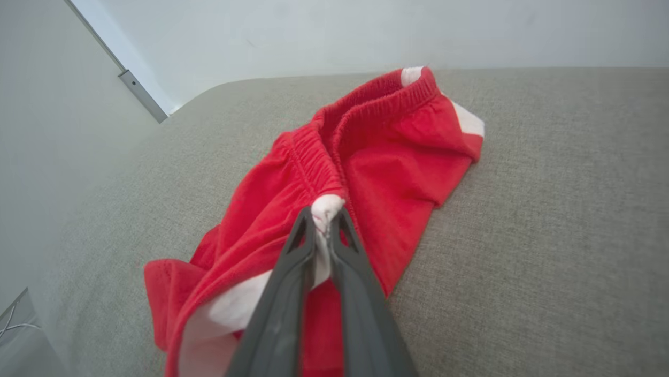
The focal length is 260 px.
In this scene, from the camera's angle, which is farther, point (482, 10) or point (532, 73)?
point (482, 10)

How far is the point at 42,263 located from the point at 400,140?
45.2cm

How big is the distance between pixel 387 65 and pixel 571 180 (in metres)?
0.40

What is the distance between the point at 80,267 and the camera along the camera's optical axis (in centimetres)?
26.5

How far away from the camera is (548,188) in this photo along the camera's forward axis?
0.15 meters

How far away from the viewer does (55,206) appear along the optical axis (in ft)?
2.42

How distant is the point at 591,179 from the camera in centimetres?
15.0

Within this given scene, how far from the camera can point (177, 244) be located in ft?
0.73

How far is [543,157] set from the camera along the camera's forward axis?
0.17 m

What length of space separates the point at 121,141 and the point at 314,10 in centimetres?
82.0

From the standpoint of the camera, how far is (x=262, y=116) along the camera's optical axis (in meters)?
0.33

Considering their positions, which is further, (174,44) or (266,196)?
(174,44)

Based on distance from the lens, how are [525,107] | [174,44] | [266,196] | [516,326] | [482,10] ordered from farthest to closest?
[174,44], [482,10], [525,107], [266,196], [516,326]

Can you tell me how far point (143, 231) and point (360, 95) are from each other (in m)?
0.24

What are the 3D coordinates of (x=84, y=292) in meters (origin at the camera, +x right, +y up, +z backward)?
(-0.246, -0.102, -0.238)

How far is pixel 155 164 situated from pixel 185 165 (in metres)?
0.07

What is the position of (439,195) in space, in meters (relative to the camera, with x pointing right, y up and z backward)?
(0.068, -0.004, -0.169)

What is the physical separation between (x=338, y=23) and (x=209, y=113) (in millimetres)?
273

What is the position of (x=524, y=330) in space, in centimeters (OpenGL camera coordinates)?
(8.7, -6.4, -11.2)

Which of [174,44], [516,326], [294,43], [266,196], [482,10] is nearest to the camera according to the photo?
[516,326]

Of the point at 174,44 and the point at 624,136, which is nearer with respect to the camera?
the point at 624,136

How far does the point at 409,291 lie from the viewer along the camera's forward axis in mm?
138

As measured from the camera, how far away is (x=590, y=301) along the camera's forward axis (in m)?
0.11
